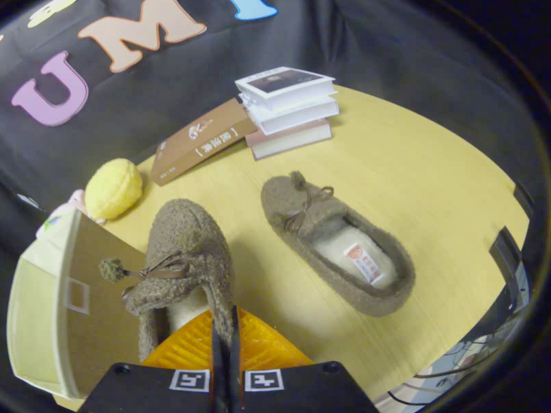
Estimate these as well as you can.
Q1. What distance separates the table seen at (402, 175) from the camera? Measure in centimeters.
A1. The table seen at (402, 175) sits about 33.1 centimeters away.

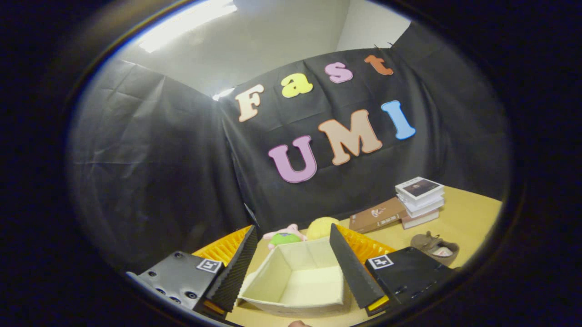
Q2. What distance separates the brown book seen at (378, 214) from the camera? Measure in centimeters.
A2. The brown book seen at (378, 214) sits about 58.3 centimeters away.

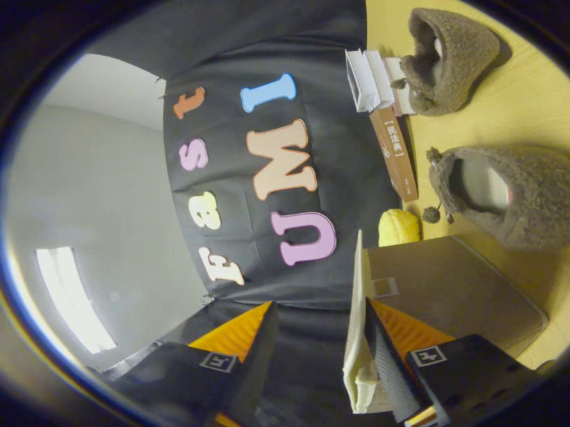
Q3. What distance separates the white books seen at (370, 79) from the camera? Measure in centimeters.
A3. The white books seen at (370, 79) sits about 37.2 centimeters away.

